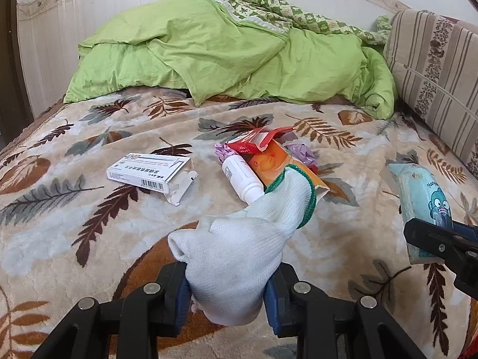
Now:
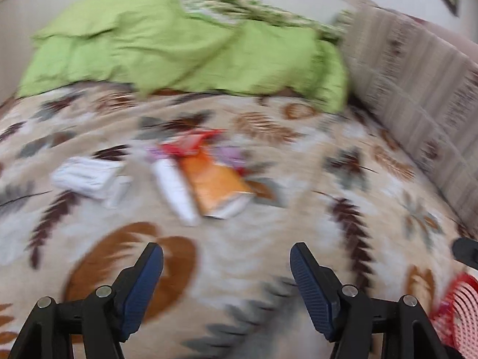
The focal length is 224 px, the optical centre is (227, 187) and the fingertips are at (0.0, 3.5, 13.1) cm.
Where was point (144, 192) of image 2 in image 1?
[213, 189]
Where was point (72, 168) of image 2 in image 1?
[130, 162]
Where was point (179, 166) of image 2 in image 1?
[249, 163]
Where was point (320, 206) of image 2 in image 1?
[392, 205]
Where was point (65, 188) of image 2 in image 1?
[124, 182]
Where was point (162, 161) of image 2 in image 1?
[231, 158]
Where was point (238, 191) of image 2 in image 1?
[318, 186]
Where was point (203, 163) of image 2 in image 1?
[276, 159]
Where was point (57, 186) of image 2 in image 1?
[114, 180]
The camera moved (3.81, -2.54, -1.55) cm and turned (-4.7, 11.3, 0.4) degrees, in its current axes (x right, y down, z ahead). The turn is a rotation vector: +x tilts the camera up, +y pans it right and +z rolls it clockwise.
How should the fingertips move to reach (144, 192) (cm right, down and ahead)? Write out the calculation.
In image 1: (213, 189)
Lens distortion: too large to triangulate
Depth: about 27.5 cm
Right of the camera: about -10.7 cm
Down from the camera: about 0.6 cm
Offset = (right, down, depth) - fingertips = (-10.7, 0.6, 27.5) - (0.0, 3.5, 13.1) = (-10.7, -2.9, 14.4) cm
Between the fingers? no
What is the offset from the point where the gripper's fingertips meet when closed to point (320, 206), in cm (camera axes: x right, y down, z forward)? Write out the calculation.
In image 1: (392, 205)
Lens distortion: too large to triangulate
Depth: about 30.4 cm
Right of the camera: about 13.5 cm
Down from the camera: about 2.7 cm
Offset = (right, down, depth) - fingertips = (13.5, 2.7, 30.4) - (0.0, 3.5, 13.1) = (13.5, -0.8, 17.3) cm
Between the fingers? no
